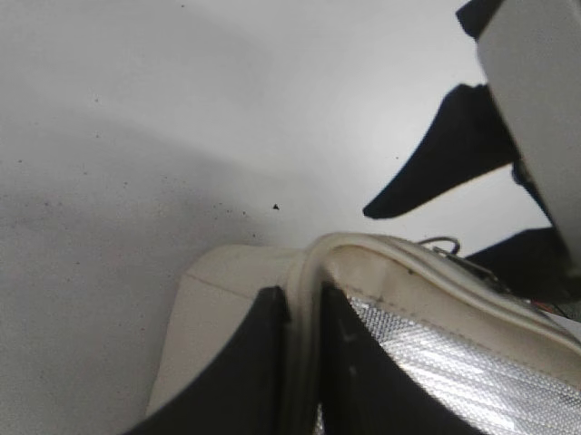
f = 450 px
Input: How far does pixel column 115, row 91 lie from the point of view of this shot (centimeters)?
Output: About 24.1 centimeters.
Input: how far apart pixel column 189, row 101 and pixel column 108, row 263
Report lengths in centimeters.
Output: About 9.8 centimeters.
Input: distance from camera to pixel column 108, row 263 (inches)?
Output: About 9.1 inches.
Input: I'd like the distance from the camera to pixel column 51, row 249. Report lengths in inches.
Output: About 8.8 inches.
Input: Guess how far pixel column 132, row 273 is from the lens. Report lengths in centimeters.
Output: About 23.3 centimeters.
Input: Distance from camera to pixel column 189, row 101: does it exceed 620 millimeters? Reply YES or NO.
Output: NO.
